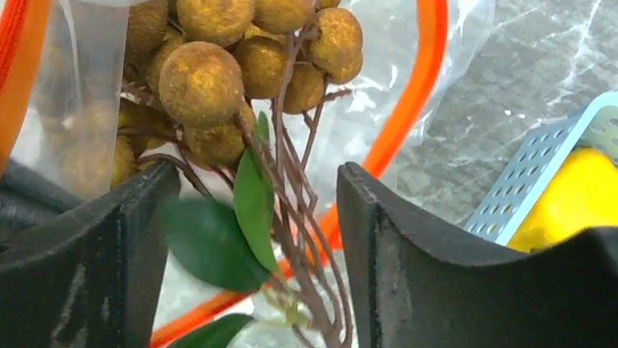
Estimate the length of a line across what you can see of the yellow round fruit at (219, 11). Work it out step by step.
Real size ≈ 2.1 cm
Edges: (177, 11), (253, 11)
Size in pixels = 253 − 177 = 76 px
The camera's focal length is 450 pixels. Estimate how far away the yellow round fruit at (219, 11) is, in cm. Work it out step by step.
Depth = focal length × real size / size in pixels = 450 × 2.1 / 76 = 12.4 cm
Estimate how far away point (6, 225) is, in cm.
8.6
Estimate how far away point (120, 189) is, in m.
0.11
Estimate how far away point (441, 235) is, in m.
0.08
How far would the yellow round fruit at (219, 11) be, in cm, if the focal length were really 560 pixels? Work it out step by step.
Depth = focal length × real size / size in pixels = 560 × 2.1 / 76 = 15.5 cm
